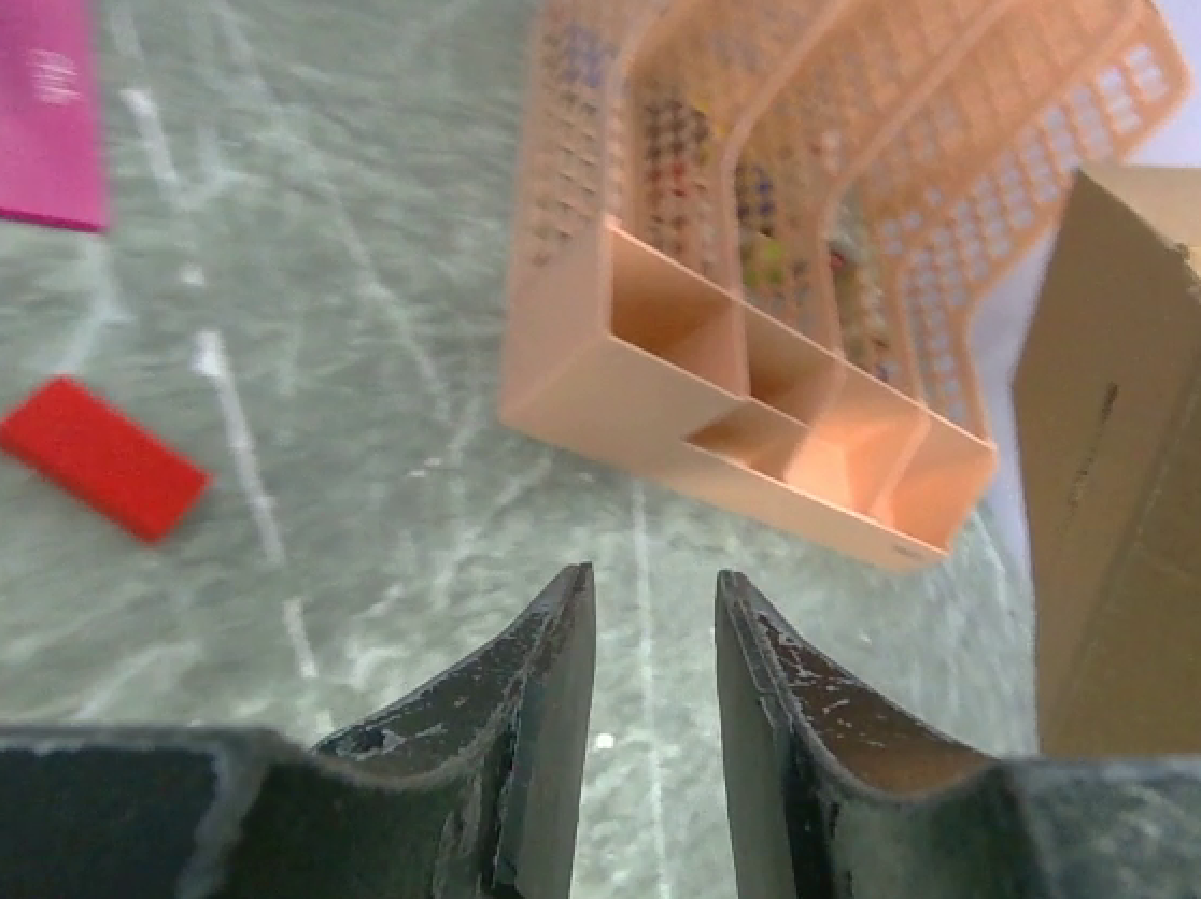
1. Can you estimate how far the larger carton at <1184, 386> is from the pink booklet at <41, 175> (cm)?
Approx. 36.8 cm.
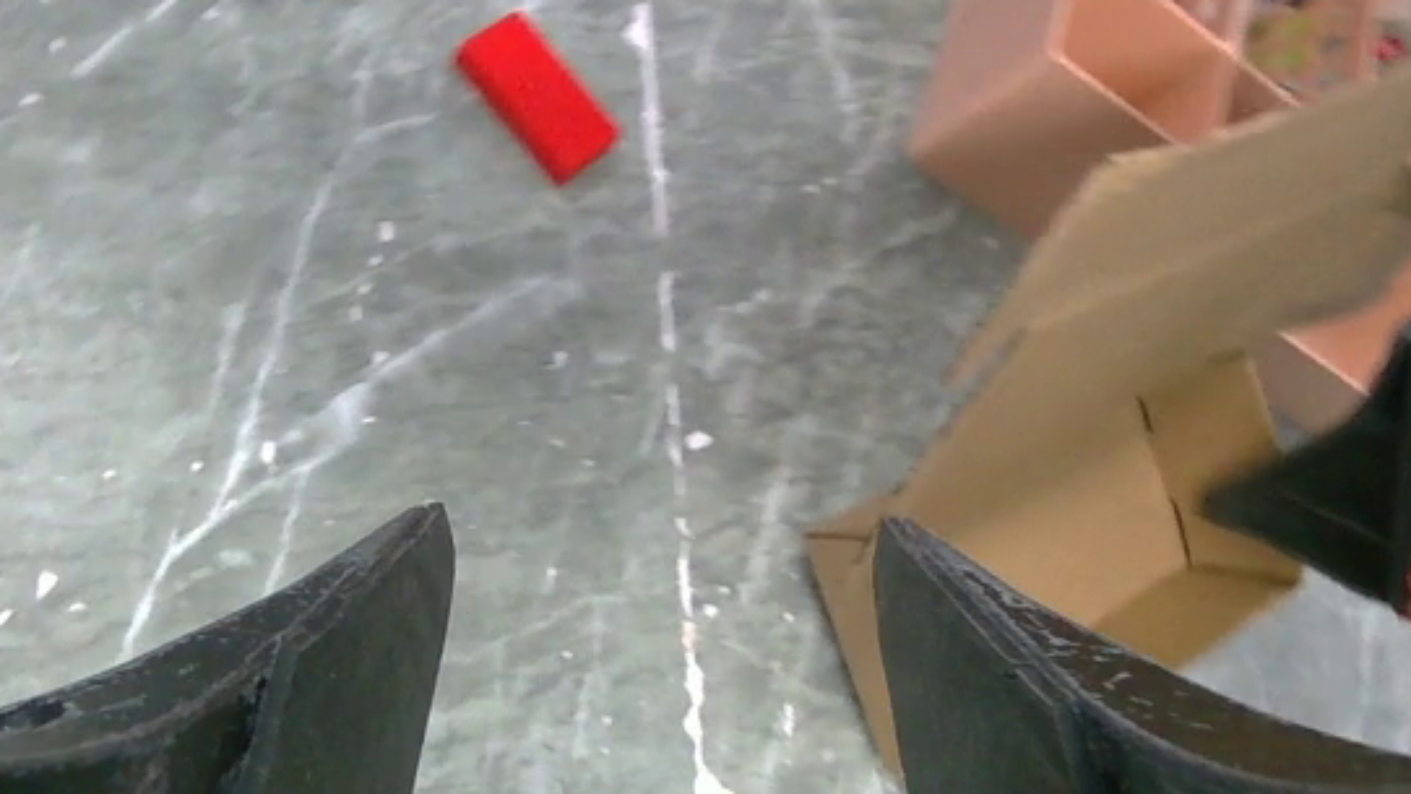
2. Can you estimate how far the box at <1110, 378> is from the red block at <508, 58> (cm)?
Approx. 22.7 cm.
